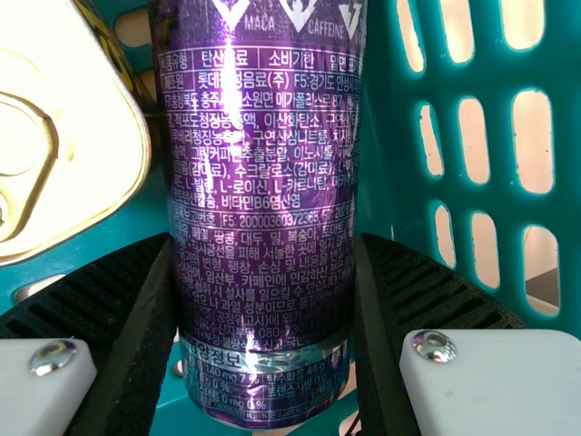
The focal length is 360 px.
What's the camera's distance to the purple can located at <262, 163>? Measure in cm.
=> Around 8.5 cm.
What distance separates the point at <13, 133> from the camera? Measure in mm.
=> It's roughly 74 mm from the lens.
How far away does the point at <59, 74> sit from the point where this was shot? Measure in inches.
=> It's about 2.9 in away.
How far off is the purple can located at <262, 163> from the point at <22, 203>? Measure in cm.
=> Somewhere around 5.4 cm.
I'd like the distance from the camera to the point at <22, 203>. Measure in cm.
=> Looks like 7.7 cm.
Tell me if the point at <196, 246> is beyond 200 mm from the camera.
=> No.
